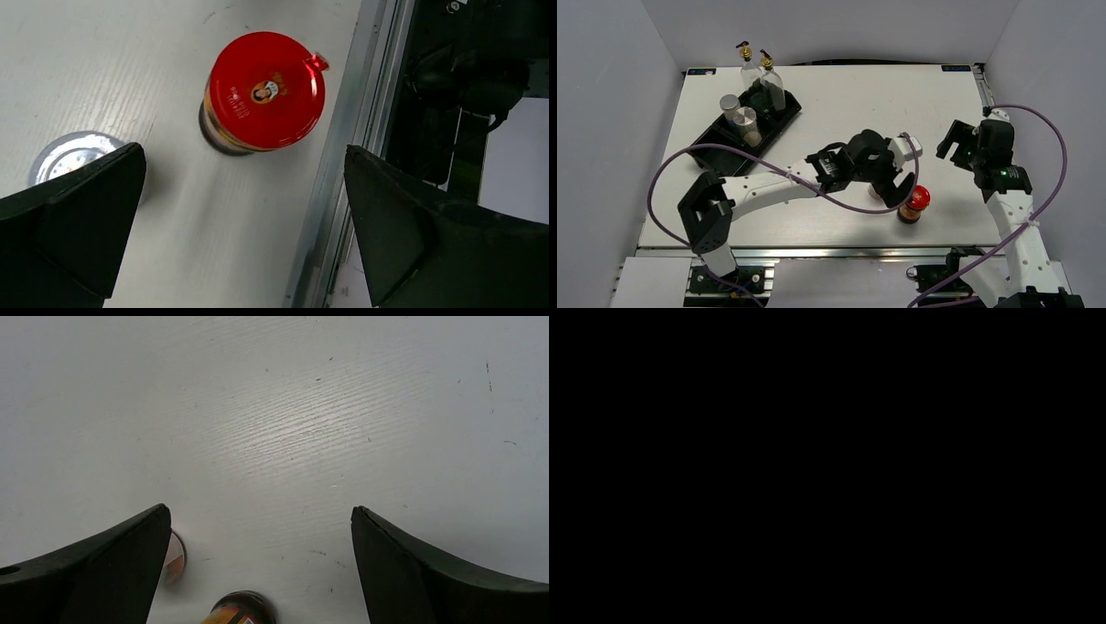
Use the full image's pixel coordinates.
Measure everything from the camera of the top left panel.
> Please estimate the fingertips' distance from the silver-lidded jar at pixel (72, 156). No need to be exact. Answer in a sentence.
That's about 8 in.
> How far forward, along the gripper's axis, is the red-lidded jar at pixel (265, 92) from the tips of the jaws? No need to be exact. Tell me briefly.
2 in or so.
